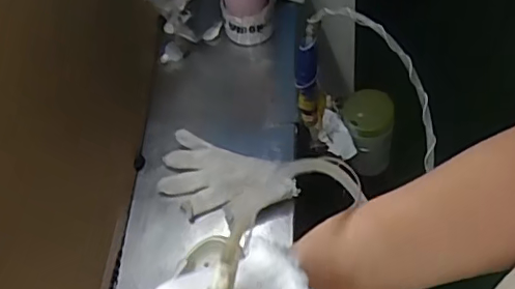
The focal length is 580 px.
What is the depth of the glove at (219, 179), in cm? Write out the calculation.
Edge pixels: (164, 156), (292, 197)
Physical size ~ 17.4 cm
Size in the image = sqrt((292 - 164)**2 + (197 - 156)**2) = 134 px
Depth = focal length * physical size / size in the image = 580 * 17.4 / 134 = 75.3 cm
